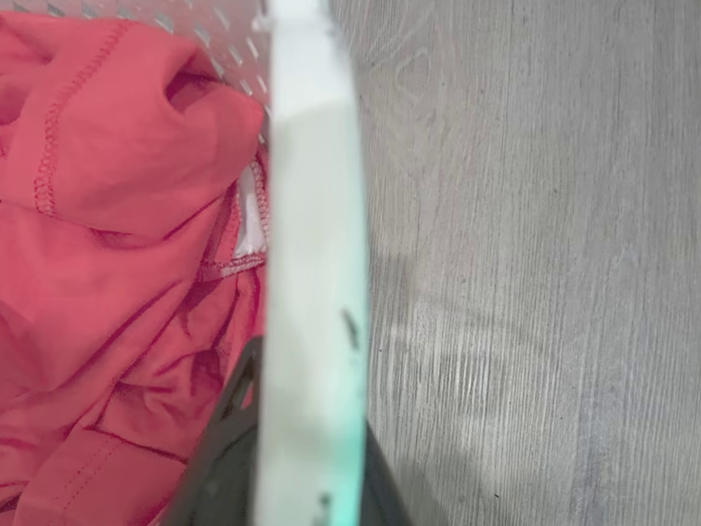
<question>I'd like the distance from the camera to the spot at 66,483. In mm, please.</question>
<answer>About 136 mm</answer>
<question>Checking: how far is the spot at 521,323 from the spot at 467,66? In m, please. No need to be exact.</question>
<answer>About 0.21 m</answer>
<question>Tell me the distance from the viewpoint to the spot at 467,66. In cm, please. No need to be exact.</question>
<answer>About 39 cm</answer>
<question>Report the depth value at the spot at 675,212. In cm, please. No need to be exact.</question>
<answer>About 38 cm</answer>
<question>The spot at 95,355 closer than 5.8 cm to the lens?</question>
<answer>Nope</answer>
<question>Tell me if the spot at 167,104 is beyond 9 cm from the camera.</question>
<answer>Yep</answer>
